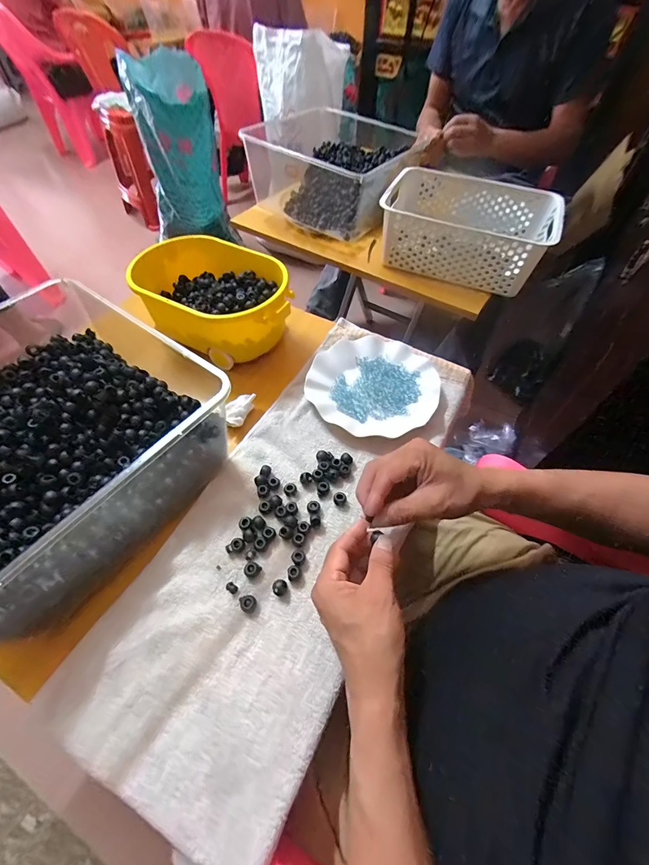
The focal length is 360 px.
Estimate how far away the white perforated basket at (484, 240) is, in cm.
69.7
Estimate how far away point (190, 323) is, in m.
0.502
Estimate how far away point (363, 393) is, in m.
0.505
